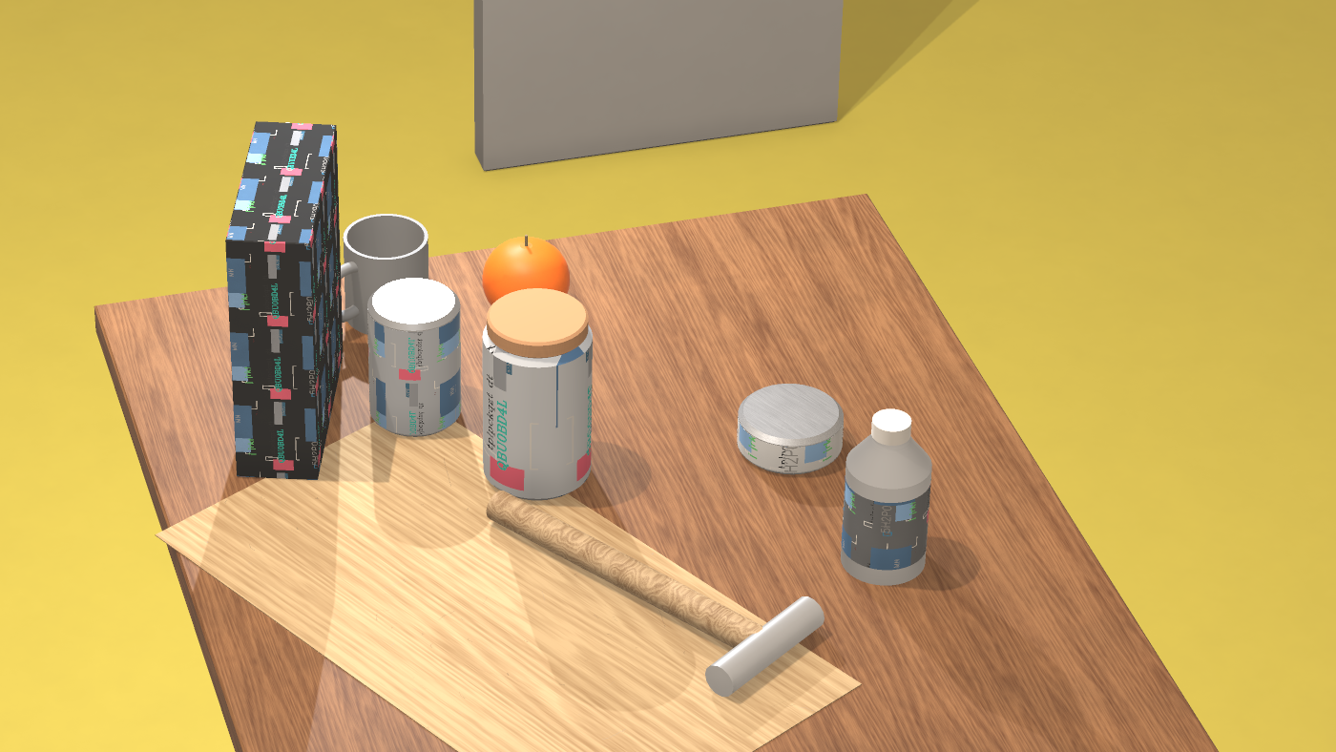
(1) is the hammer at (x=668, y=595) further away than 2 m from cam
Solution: yes
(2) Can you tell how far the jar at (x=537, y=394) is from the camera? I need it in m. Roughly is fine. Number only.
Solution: 3.2
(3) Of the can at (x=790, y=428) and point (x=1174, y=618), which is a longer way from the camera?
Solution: point (x=1174, y=618)
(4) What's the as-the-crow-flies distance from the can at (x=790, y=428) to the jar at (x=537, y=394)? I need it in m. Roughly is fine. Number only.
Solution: 0.2
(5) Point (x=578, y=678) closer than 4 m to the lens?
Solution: yes
